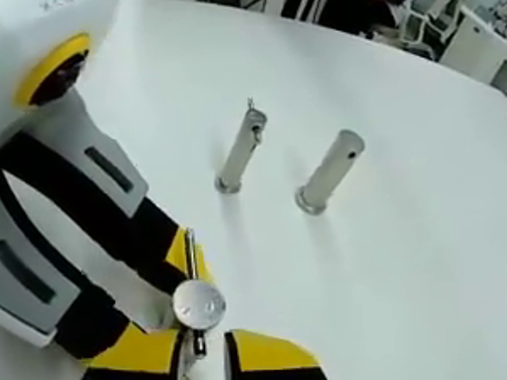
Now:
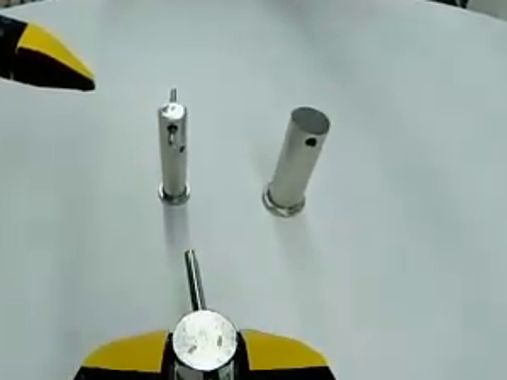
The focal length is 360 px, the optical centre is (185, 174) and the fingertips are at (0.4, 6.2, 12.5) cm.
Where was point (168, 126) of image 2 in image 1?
[253, 126]
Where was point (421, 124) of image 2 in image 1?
[408, 160]
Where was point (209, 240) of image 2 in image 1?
[257, 225]
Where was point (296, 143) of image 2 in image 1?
[338, 155]
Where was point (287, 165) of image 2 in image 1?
[324, 172]
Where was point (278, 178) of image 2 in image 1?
[313, 182]
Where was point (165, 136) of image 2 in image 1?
[247, 134]
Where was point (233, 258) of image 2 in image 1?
[275, 242]
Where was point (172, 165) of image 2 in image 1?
[240, 159]
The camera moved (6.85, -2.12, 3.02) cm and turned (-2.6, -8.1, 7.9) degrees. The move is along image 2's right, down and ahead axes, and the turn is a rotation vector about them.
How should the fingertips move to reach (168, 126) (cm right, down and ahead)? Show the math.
In image 1: (253, 126)
Lens distortion: small
Corrected for the turn = (253, 126) rotated by (2.6, 8.1, -7.9) degrees = (299, 94)
Disparity in x = 299 - 168 = 131 px
Pixels from centre = 299 - 185 = 114 px
Depth = (focal length * move right - pixels from centre * move ahead) / disparity = (360 * 6.85 - 114 * 3.02) / 131 = (2466 - 344.28) / 131 = 2121.72 / 131 = 16.2 cm
Right of the camera = (x - centre x) * depth / focal length = (168 - 185) * 16.2 / 360 = -0.8 cm
Down from the camera = (y - centre y) * depth / focal length = (126 - 174) * 16.2 / 360 = -2.2 cm
From the fingertips = (right, down, depth) - fingertips = (-0.8, -2.2, 16.2) - (0.4, 6.2, 12.5) = (-1.2, -8.4, 3.7) cm
Between the fingers? no
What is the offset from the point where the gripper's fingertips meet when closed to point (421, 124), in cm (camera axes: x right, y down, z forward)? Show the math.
In image 1: (408, 160)
Lens distortion: large, but it has little effect on this depth
Corrected for the turn = (408, 160) rotated by (2.6, 8.1, -7.9) degrees = (481, 103)
Disparity in x = 481 - 421 = 60 px
Pixels from centre = 481 - 185 = 296 px
Depth = (focal length * move right - pixels from centre * move ahead) / disparity = (360 * 6.85 - 296 * 3.02) / 60 = (2466 - 893.92) / 60 = 1572.08 / 60 = 26.2 cm
Right of the camera ~ 20.5 cm
Down from the camera ~ -4.3 cm
From the fingertips = (right, down, depth) - fingertips = (20.5, -4.3, 26.2) - (0.4, 6.2, 12.5) = (20.1, -10.5, 13.7) cm
Between the fingers? no
